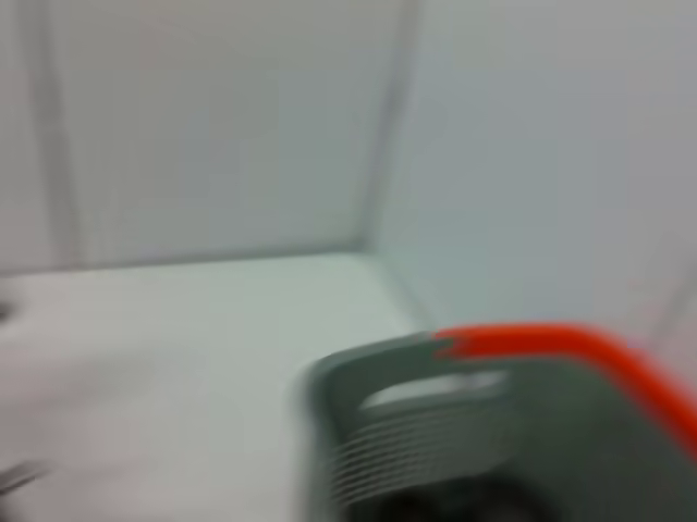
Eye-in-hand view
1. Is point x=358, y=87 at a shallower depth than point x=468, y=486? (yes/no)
no
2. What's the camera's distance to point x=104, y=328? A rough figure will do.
around 660 millimetres
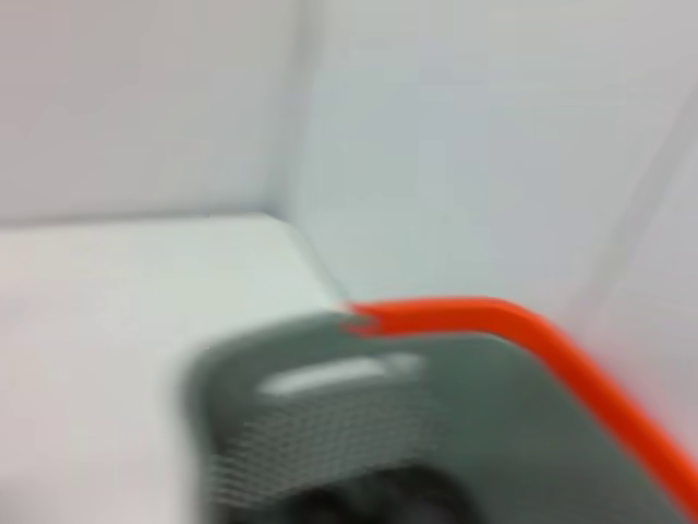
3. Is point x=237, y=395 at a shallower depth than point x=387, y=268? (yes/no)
yes
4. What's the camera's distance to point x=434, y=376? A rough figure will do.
around 466 millimetres
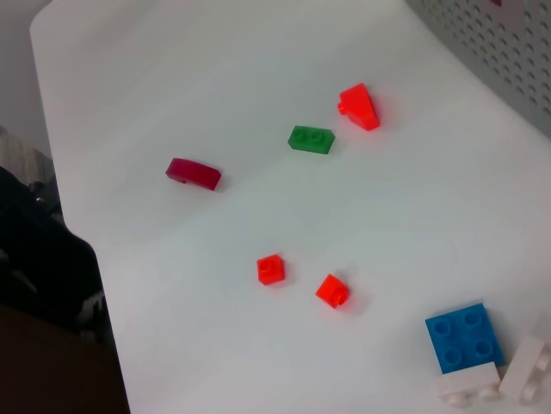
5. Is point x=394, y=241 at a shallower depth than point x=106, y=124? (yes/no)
yes
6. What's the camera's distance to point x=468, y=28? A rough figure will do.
around 301 millimetres
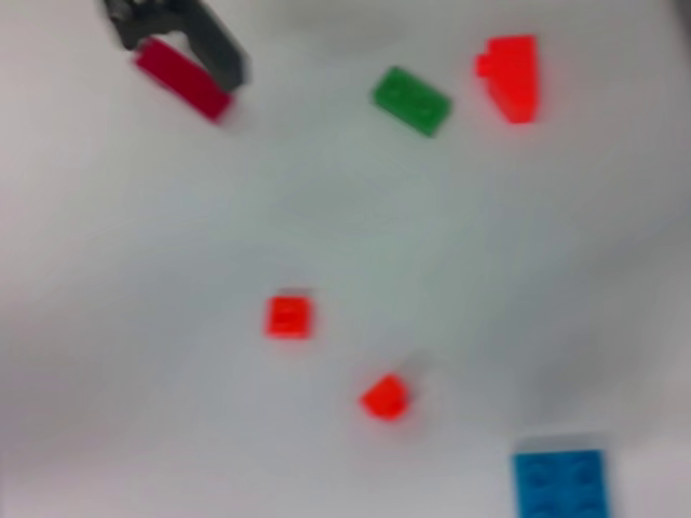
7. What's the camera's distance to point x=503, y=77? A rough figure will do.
around 267 millimetres
